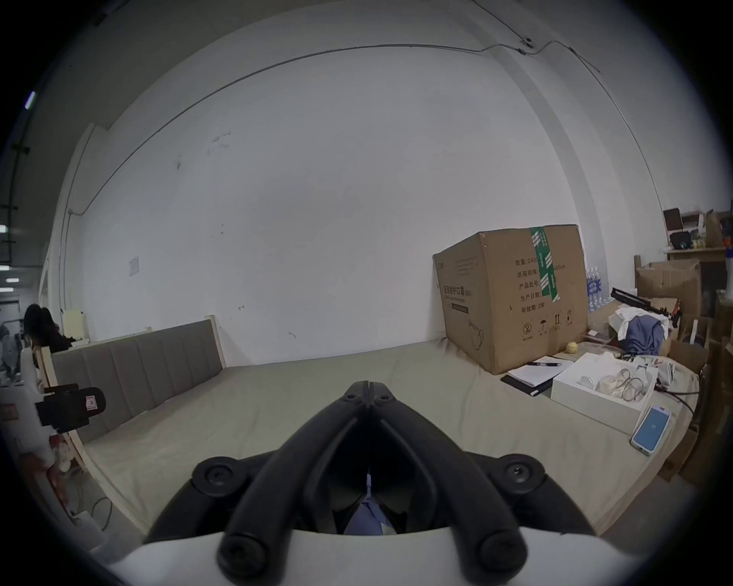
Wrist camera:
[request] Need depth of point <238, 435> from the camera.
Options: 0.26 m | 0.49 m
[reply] 0.49 m
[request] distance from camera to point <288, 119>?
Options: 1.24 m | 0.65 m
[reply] 1.24 m
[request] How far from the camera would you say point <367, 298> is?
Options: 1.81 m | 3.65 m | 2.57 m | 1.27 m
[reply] 1.27 m
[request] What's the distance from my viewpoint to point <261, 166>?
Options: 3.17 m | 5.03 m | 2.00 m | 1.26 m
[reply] 1.26 m
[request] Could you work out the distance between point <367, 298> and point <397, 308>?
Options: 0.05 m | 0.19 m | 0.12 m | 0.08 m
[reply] 0.19 m
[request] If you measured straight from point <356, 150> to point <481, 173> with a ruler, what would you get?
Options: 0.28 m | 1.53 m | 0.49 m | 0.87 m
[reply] 0.87 m
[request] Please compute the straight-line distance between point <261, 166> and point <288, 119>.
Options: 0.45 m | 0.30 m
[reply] 0.45 m
